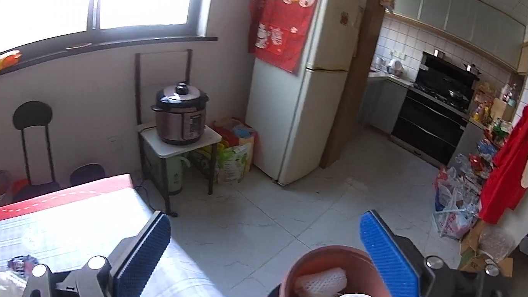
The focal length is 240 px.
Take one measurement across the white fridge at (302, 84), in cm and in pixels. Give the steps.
Physical span ~ 64.1 cm
Edge pixels: (253, 69), (340, 96)
Span in the image = sqrt((340 - 253)**2 + (96 - 69)**2) = 91 px
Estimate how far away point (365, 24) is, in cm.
144.6
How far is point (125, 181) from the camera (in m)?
0.48
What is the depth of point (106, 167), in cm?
124.4
